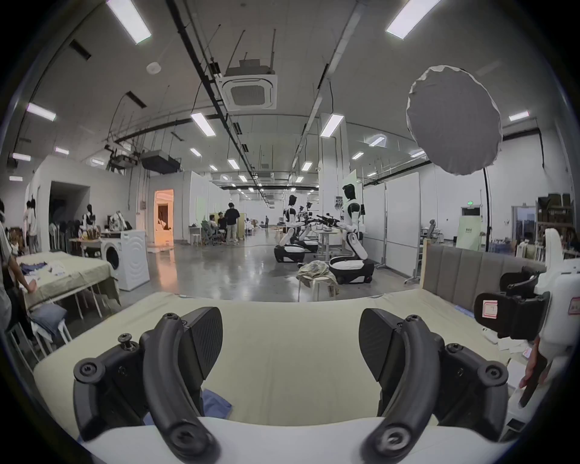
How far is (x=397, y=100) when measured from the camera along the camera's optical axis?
3.93 m

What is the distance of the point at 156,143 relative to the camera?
560.2 cm

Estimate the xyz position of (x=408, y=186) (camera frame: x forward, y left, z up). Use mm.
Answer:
(2470, -2056, 813)

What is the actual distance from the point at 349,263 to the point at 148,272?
3.31m

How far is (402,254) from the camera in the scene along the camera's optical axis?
8.925 ft

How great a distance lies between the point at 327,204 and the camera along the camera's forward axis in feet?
20.53

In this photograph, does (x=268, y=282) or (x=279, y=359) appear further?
(x=268, y=282)

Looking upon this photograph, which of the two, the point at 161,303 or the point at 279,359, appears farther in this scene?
the point at 161,303

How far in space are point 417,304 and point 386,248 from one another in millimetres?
2731

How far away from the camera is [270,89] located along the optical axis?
234.9cm

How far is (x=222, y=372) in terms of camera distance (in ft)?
1.36

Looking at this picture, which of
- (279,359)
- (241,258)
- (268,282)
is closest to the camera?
(279,359)

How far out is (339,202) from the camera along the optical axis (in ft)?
19.89

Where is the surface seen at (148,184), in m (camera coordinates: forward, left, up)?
(5.945, 6.538, 2.248)

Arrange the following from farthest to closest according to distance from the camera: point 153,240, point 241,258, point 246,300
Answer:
point 153,240 → point 241,258 → point 246,300

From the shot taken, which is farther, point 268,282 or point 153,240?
point 153,240

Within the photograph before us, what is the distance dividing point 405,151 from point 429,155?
8267 mm

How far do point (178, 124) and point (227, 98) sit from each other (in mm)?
2227

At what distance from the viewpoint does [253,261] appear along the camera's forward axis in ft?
14.03

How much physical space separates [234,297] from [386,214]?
127.38 inches

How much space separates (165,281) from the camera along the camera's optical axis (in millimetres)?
2360

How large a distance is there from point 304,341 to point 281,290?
1.88 m

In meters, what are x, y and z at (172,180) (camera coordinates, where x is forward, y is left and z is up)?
(6.258, 5.213, 2.341)
